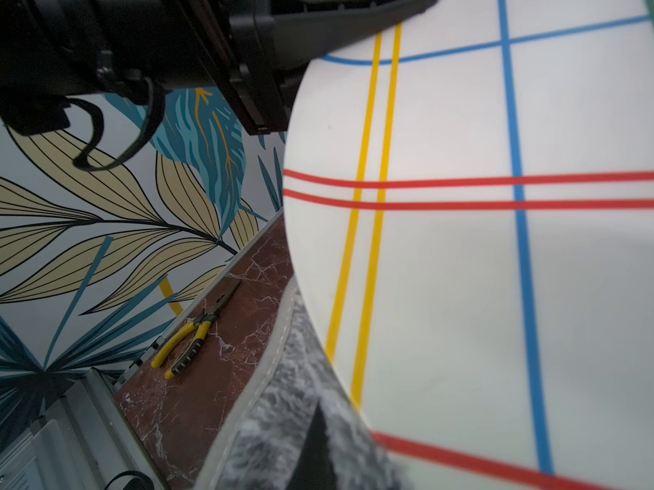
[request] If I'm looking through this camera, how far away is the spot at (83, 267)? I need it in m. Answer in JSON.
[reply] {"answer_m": 0.425}
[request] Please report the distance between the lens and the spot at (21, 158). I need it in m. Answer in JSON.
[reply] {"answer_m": 0.349}
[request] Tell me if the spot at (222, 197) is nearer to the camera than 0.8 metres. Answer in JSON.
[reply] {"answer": true}
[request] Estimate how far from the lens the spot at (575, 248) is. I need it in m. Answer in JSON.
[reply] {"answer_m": 0.065}
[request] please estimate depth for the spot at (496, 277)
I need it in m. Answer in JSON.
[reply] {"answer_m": 0.069}
